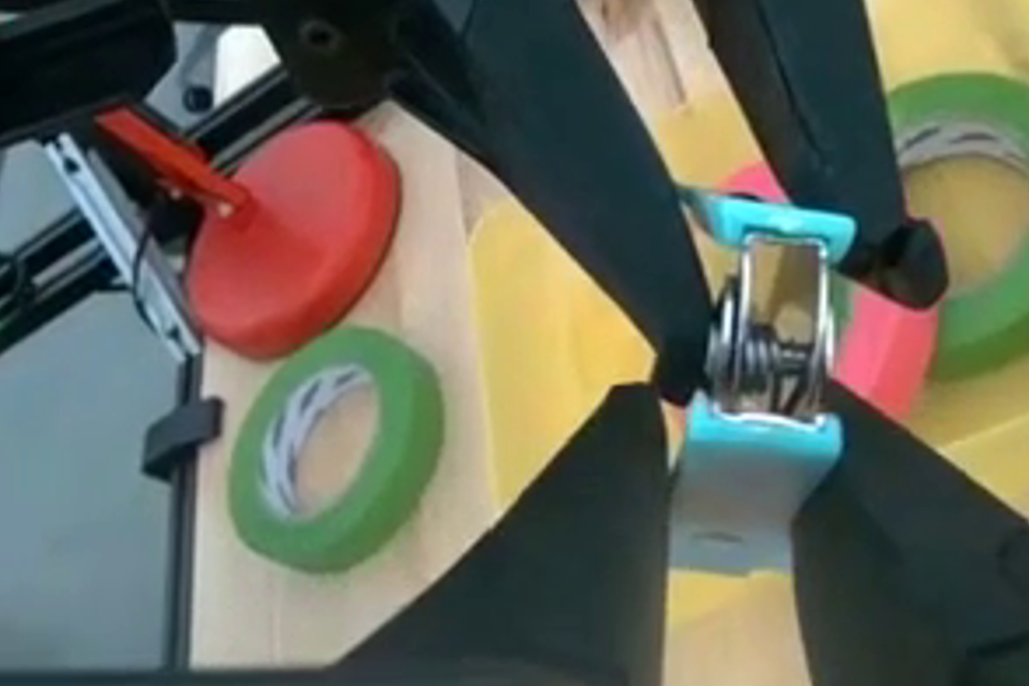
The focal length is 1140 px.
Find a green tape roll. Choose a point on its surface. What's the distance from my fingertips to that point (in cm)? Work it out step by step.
Where the fingertips would meet: at (730, 433), depth ≈ 10.9 cm
Green tape roll: at (323, 540), depth ≈ 52.1 cm
Ahead = object depth - fingertip depth = 52.1 - 10.9 = 41.2 cm
Right of the fingertips ≈ -14.7 cm
Down from the fingertips ≈ 12.0 cm
Straight-line distance = sqrt(ahead^2 + right^2 + down^2) = sqrt(41.2^2 + (-14.7)^2 + 12.0^2) = 45.4 cm
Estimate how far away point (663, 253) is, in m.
0.100
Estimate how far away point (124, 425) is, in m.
2.230
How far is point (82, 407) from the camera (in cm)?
234.5
